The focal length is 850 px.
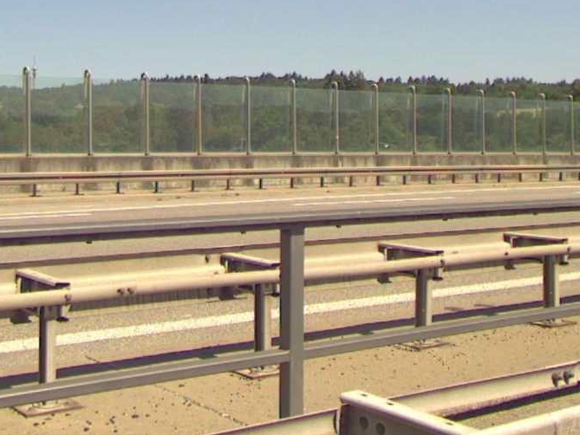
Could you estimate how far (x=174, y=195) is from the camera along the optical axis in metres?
23.1

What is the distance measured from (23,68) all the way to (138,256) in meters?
15.2

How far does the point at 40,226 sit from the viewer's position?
14.2 meters

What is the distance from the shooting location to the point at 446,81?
3544 centimetres

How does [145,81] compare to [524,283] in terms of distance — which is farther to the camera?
[145,81]

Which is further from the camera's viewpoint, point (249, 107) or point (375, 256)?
point (249, 107)

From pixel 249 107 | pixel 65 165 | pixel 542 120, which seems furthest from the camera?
pixel 542 120

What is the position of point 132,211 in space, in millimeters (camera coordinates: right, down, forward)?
(-3180, -85, 17039)

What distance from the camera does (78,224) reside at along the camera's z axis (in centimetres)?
1447

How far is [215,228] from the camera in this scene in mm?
14167

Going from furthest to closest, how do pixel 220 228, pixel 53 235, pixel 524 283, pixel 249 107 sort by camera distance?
1. pixel 249 107
2. pixel 220 228
3. pixel 53 235
4. pixel 524 283

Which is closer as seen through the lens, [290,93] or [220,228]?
[220,228]

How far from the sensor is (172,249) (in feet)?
36.8

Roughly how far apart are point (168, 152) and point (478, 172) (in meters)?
14.8

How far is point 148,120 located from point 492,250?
21481mm

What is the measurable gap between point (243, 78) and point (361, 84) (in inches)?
211

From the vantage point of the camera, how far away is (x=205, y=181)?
1075 inches

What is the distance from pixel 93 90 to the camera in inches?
990

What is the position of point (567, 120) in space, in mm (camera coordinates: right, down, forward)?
(12142, -4244, 40537)

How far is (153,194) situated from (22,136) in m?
4.23

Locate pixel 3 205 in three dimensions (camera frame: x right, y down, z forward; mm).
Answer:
(-6611, -207, 19091)

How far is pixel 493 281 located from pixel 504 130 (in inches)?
1194

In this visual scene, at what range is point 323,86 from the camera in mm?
31489
